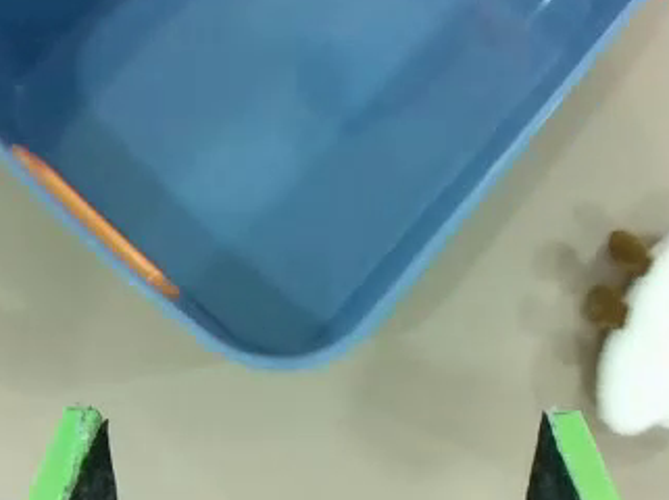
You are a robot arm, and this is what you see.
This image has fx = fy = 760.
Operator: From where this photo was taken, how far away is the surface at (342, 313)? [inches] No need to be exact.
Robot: Close to 13 inches.
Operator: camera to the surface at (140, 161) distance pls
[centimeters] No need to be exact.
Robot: 33 centimeters or so.
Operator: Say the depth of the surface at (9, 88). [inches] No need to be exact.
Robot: The depth is 13 inches.
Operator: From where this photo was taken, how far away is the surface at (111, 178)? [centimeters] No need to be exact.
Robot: 33 centimeters.
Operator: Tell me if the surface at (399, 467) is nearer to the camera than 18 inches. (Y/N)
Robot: Y
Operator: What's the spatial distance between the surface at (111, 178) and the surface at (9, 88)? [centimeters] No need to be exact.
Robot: Best guess: 7 centimeters.
